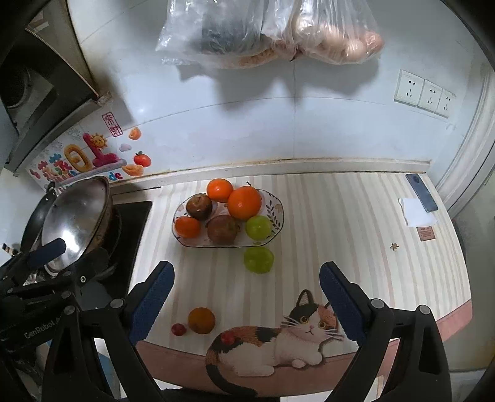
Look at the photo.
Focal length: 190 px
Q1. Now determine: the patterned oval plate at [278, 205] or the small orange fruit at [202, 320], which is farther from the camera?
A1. patterned oval plate

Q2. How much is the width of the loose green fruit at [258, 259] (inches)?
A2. 2.5

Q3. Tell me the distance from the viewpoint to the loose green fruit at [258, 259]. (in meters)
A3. 0.368

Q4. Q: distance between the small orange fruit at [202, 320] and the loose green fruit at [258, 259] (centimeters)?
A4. 16.3

